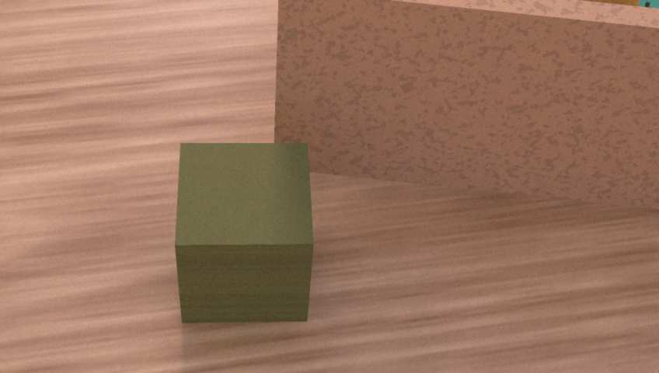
which is nearer, the block located at (x=244, y=232) or the surface at (x=392, y=158)
Answer: the block located at (x=244, y=232)
The block located at (x=244, y=232) from the surface at (x=542, y=4), distance?
Answer: roughly 4.1 inches
What is the distance between the camera and the surface at (x=256, y=57)?
Answer: roughly 14.5 inches
I'm checking: the surface at (x=542, y=4) further than 5 inches from the camera?
Answer: yes
How much distance separates the camera from the surface at (x=267, y=137)?
Answer: roughly 13.5 inches
What's the 3D distance the surface at (x=256, y=57) to the surface at (x=392, y=158)?
Answer: roughly 3.0 inches
Is it more than 6 inches from the camera to the surface at (x=360, y=226)?
Answer: yes
